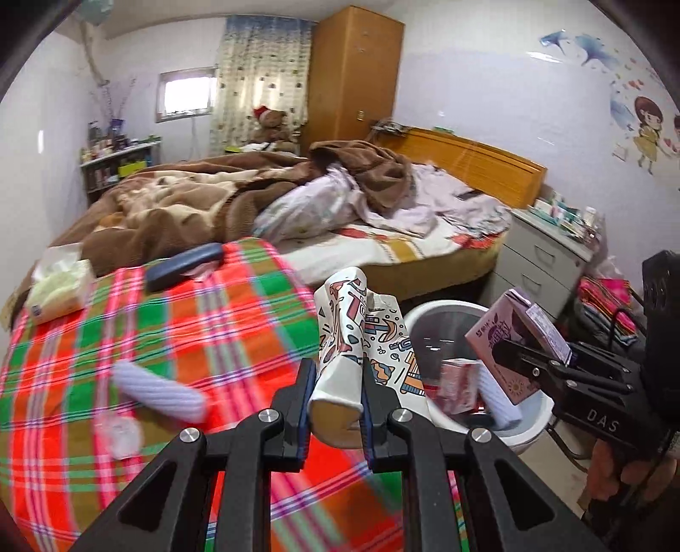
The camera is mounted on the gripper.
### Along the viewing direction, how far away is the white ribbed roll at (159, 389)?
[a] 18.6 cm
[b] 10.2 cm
[a] 18.6 cm

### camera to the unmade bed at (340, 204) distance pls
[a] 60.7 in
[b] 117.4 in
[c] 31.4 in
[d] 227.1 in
[c] 31.4 in

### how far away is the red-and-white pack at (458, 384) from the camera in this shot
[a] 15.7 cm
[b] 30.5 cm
[b] 30.5 cm

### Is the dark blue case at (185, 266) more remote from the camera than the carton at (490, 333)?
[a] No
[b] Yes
[b] Yes

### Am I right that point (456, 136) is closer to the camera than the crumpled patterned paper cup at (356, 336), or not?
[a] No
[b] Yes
[a] No

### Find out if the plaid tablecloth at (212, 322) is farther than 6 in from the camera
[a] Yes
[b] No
[a] Yes

